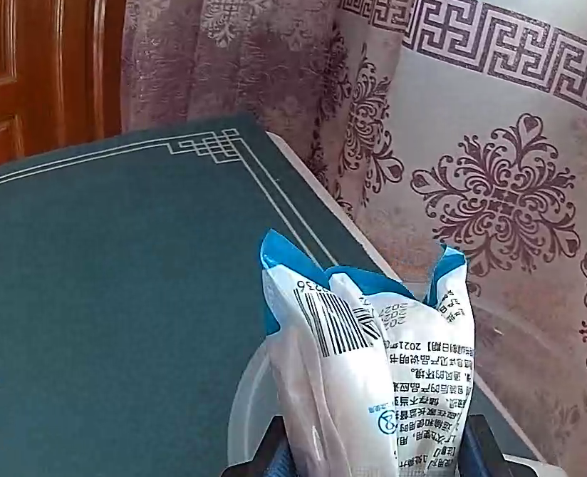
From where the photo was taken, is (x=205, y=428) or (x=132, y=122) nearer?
(x=205, y=428)

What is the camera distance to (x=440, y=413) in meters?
0.096

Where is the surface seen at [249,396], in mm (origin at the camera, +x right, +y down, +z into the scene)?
(-23, 75, 203)

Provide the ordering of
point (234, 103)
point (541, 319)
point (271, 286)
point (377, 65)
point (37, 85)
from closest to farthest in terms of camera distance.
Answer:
point (271, 286), point (541, 319), point (377, 65), point (234, 103), point (37, 85)

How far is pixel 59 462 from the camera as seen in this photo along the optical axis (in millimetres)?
193

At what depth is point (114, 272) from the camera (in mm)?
309

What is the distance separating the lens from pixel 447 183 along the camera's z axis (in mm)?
316

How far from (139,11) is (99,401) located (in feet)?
1.253

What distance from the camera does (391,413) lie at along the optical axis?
0.296 feet

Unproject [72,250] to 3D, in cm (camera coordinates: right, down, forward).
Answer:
(-17.9, 0.3, 32.2)

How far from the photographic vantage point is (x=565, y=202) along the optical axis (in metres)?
0.280

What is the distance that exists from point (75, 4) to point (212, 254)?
63.3cm

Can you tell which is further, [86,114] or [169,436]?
[86,114]

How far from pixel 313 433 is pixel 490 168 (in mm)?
270

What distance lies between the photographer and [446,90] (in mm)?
282

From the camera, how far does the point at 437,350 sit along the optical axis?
99 mm

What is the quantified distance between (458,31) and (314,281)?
0.231 meters

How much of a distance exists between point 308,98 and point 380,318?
459 mm

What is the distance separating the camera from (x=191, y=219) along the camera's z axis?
368 millimetres

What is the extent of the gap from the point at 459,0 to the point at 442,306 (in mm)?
234

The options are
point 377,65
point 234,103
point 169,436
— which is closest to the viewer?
point 169,436

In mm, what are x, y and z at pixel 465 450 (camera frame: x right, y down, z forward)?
(41, 51, 92)

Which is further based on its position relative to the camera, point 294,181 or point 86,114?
point 86,114
